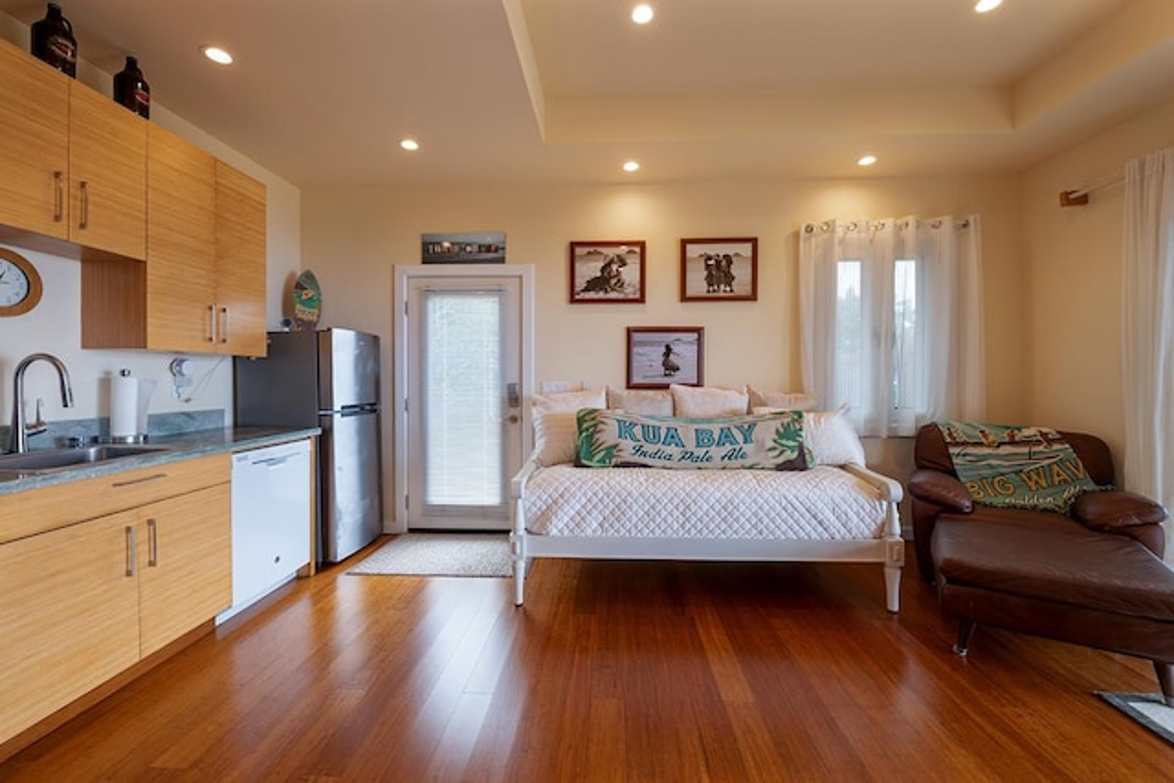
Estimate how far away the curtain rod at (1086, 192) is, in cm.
300.4
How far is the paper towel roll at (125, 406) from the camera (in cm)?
224.2
